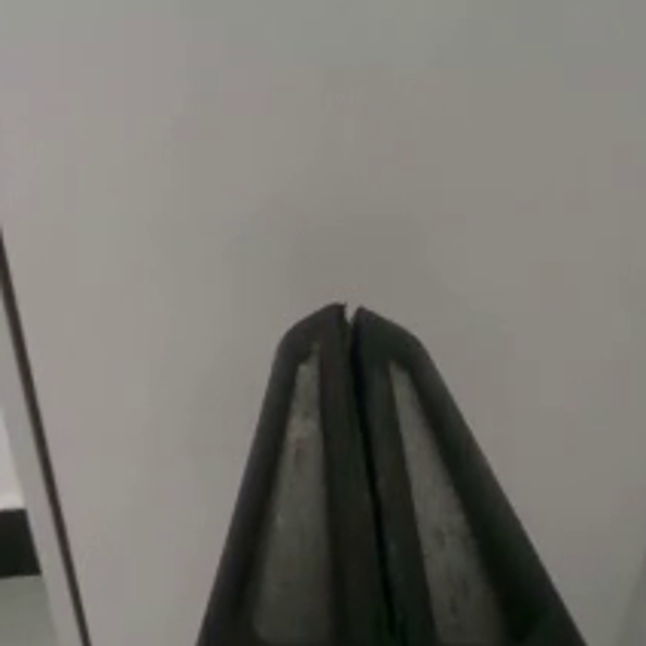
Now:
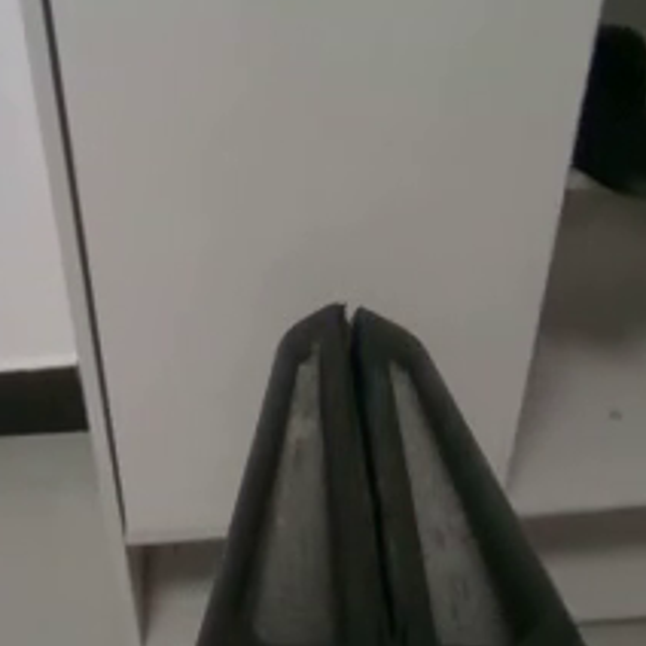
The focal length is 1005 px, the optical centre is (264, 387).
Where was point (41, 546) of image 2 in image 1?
out of view
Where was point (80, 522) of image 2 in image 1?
out of view
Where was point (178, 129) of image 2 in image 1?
[153, 355]
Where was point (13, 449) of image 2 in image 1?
out of view
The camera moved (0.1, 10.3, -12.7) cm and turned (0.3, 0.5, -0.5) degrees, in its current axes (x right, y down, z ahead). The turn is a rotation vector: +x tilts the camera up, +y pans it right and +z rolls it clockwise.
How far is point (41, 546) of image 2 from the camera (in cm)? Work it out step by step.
In image 1: out of view, so can't triangulate
Estimated depth ≈ 77.9 cm
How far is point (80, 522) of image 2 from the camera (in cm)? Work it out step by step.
In image 1: out of view, so can't triangulate
Estimated depth ≈ 79.3 cm
